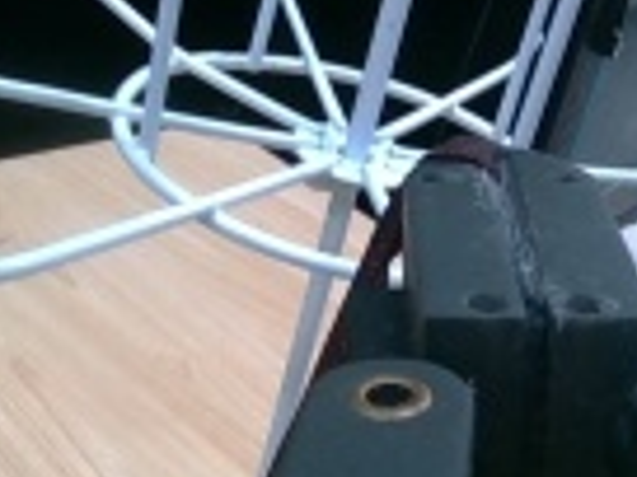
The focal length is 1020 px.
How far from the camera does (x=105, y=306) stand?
0.50 m

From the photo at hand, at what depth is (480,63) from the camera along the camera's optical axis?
1.44m

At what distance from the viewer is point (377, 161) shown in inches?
8.50

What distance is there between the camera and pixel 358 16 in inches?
60.35

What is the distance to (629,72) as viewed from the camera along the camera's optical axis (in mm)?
1671

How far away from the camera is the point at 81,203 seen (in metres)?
0.58

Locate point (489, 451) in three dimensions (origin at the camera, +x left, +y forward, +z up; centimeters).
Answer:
(-1.4, 8.2, -1.7)

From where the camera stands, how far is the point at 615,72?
1625 mm

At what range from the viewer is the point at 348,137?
0.710 feet

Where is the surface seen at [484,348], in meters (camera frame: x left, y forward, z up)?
(-0.013, 0.079, -0.009)

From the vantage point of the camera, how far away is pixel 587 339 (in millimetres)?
77

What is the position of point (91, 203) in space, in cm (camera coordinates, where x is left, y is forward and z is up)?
(12.5, 58.1, 2.0)

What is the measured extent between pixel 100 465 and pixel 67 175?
235 mm
